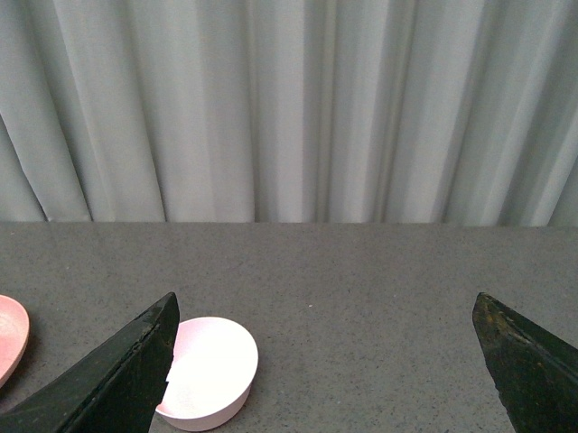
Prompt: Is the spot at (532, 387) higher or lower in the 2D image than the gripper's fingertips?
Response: Lower.

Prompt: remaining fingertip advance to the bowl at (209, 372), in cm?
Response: 19.4 centimeters.

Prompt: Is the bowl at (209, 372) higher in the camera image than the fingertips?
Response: No.

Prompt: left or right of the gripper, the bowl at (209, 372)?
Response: Left.

